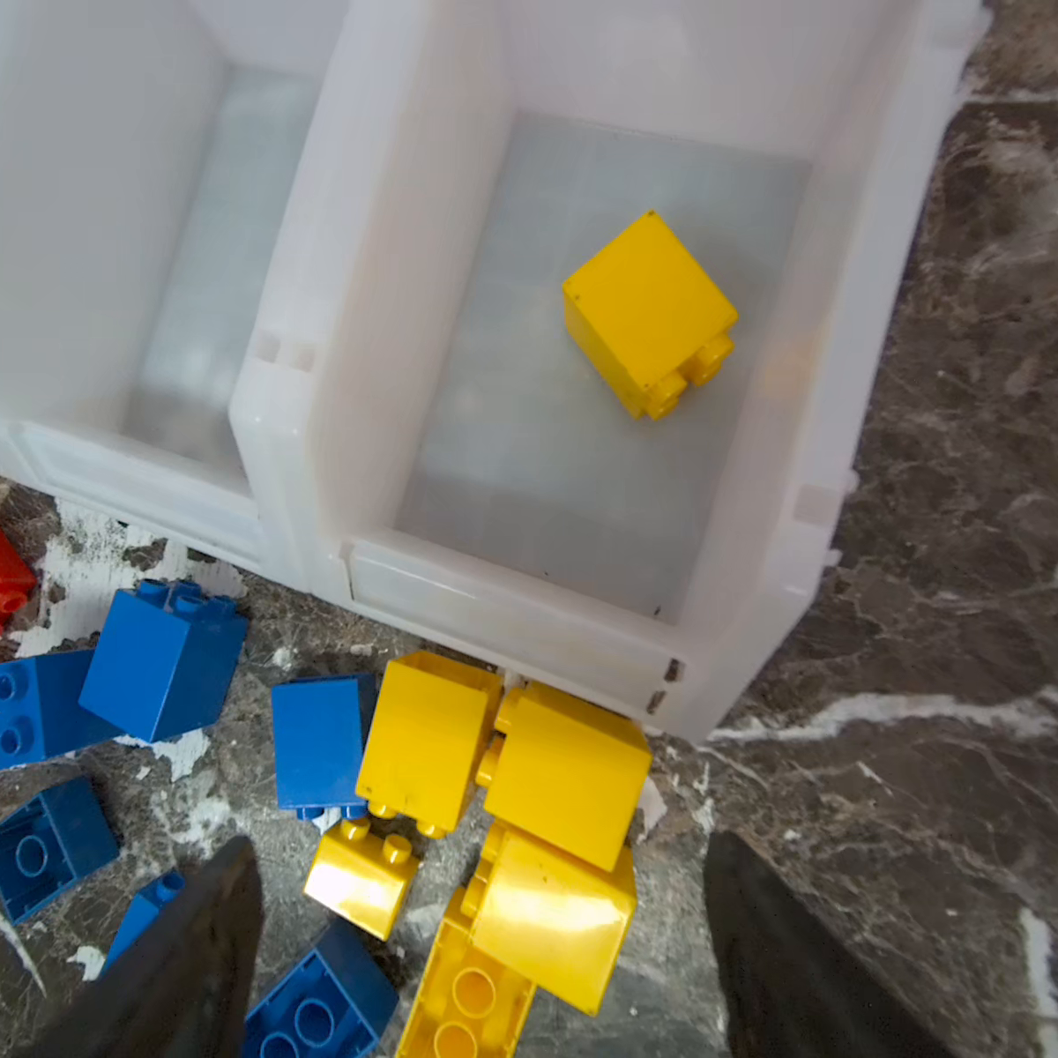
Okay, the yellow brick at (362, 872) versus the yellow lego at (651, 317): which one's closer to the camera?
the yellow lego

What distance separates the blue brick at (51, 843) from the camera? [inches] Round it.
8 inches

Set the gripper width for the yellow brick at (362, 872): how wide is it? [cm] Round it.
3 centimetres

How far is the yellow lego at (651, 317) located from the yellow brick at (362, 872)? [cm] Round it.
18 centimetres

